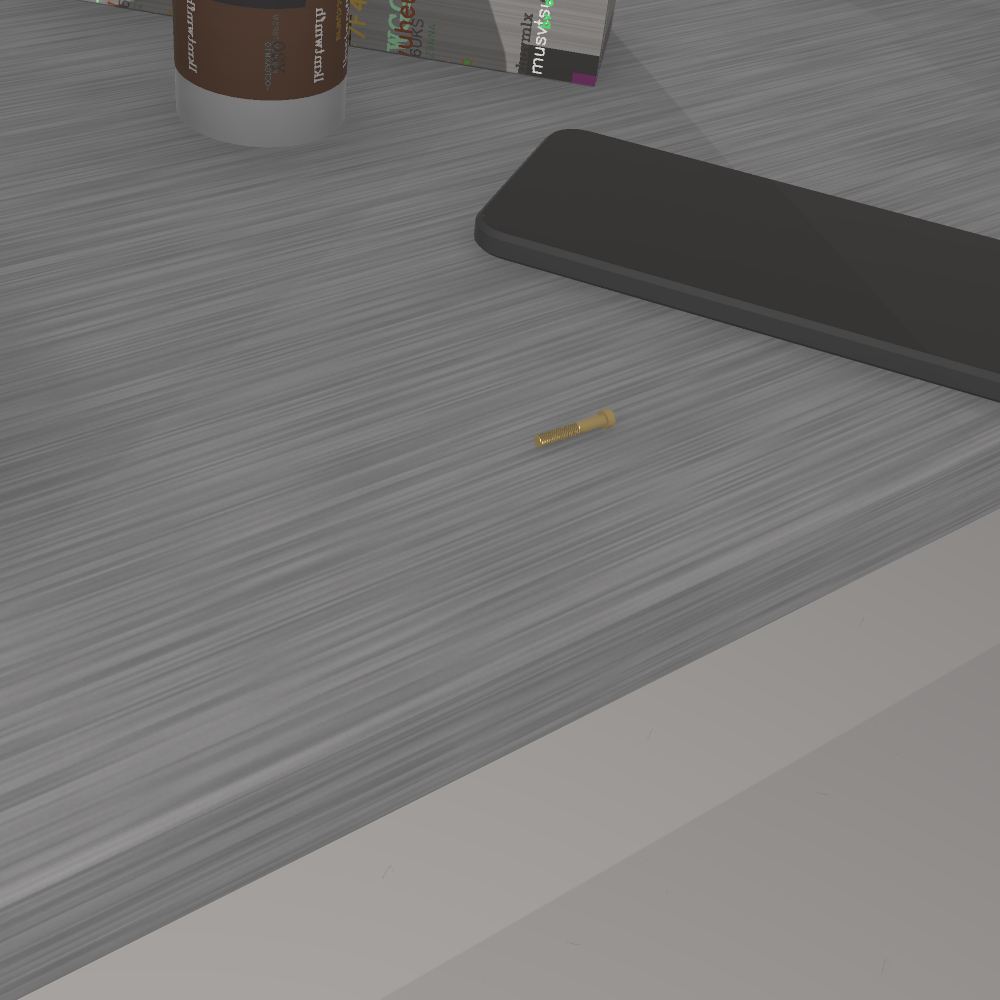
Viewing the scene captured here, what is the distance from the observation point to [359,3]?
501 millimetres

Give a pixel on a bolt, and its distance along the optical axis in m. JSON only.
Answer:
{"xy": [577, 428], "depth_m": 0.345}

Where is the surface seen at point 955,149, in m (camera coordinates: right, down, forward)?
(0.153, -0.118, 0.498)

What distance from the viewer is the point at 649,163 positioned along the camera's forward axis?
0.447 metres

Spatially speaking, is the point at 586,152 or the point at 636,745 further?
the point at 636,745

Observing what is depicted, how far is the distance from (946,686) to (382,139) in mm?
1284

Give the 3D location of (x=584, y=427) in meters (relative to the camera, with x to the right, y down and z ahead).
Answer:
(0.020, -0.017, 0.346)

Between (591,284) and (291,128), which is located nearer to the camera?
(591,284)

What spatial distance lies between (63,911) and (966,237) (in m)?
0.313

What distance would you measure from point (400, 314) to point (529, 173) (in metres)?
0.078

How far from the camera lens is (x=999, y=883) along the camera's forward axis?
1.393 metres

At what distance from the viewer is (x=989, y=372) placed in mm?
375

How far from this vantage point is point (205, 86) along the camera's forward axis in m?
0.438

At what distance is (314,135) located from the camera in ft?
1.482

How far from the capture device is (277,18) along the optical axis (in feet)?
1.385

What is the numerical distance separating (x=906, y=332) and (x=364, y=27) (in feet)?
0.743

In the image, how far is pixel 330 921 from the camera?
1284mm

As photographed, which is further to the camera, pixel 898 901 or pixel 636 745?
pixel 636 745
